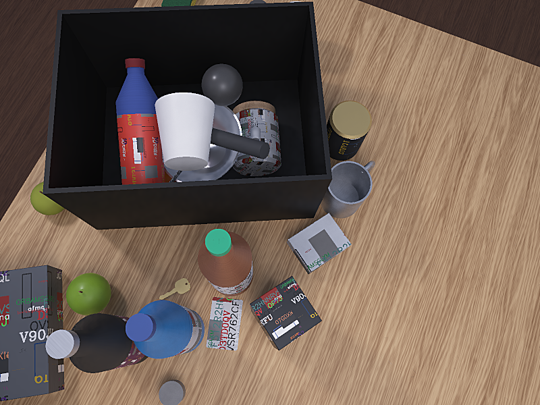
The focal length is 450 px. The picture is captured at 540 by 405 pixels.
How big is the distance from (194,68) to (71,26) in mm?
223

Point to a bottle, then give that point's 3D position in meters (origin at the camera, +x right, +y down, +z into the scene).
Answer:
(138,128), at (-0.203, -0.114, 0.700)

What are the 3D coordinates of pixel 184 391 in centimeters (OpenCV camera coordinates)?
(-14.1, 31.2, 74.8)

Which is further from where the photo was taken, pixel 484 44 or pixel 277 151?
pixel 484 44

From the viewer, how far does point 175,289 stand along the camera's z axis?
0.801 meters

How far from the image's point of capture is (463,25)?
5.922 ft

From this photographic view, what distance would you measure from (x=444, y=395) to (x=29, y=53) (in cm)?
177.6

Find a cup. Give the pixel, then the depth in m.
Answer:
(185, 129), 0.650 m

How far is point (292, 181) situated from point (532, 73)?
0.654m

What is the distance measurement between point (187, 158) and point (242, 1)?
1.645 feet

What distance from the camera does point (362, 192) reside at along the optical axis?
83.1 cm

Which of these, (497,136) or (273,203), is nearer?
(273,203)

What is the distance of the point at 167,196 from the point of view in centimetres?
66.7

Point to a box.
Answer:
(284, 313)

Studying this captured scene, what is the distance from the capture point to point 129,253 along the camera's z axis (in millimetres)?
820

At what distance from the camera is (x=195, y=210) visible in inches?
29.38

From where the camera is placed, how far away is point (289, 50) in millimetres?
829

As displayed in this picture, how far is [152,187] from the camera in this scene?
627 mm

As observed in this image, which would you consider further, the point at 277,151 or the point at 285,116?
the point at 285,116

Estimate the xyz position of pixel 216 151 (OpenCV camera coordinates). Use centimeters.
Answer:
(-9.3, -8.9, 78.7)
